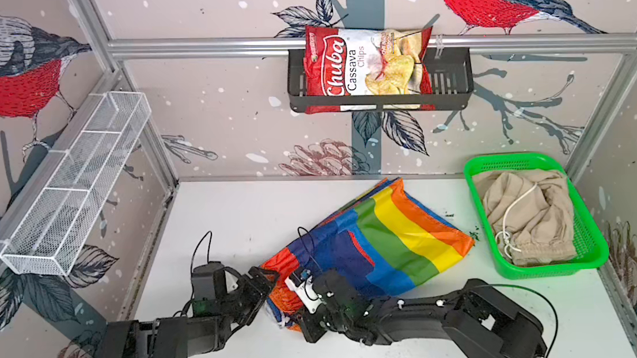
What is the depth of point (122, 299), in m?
1.04
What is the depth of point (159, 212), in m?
1.23
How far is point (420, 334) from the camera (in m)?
0.66
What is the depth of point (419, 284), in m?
0.99
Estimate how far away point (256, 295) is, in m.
0.85
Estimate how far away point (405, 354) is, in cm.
89.6
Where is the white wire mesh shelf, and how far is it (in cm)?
(47, 239), 71.4 cm
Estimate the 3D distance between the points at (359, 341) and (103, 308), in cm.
62.3
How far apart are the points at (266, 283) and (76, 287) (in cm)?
39.5
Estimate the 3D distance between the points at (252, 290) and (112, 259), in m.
0.40
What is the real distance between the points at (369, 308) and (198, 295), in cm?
31.0
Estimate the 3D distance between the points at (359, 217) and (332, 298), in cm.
36.7
